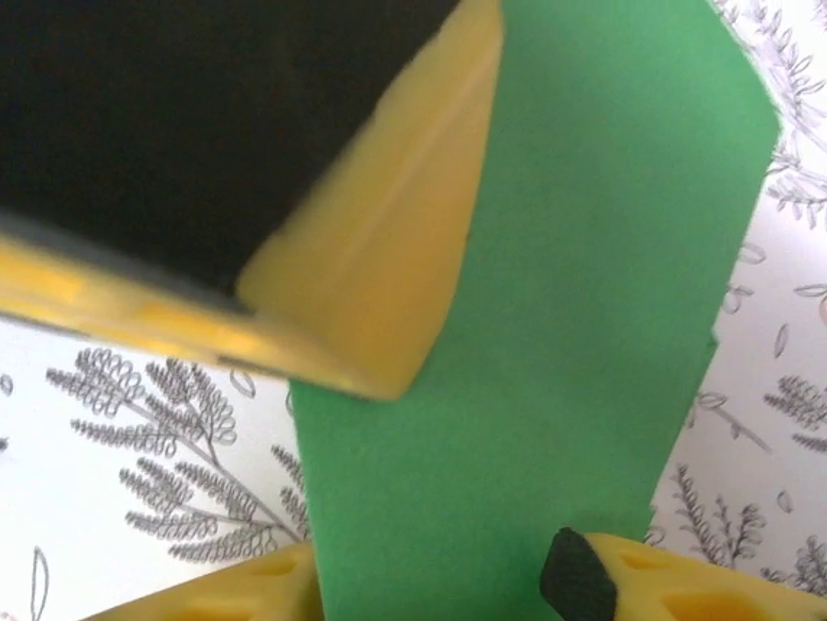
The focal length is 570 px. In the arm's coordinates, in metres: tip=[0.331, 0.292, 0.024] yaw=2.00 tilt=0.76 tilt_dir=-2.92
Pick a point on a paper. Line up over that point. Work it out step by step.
Paper: at (566, 317)
Going straight down, the gripper lands at: (459, 562)
Offset right in the image ≈ 0.021 m
Offset up in the image ≈ 0.043 m
Image right, in the arm's axes = (cos(yaw), sin(yaw)) = (cos(2.00), sin(2.00)) = (-0.416, 0.909)
Image up, in the arm's axes = (-sin(yaw), cos(yaw)) = (-0.909, -0.416)
Move = offset right * image right + offset up * image up = 0.021 * (-0.416, 0.909) + 0.043 * (-0.909, -0.416) = (-0.048, 0.001) m
Goal = tip + move = (0.331, 0.292) + (-0.048, 0.001) = (0.283, 0.293) m
Distance to move = sqrt((-0.048)^2 + 0.001^2) = 0.048 m
Lined up already (within 0.02 m)? 0.048 >= 0.02, so no
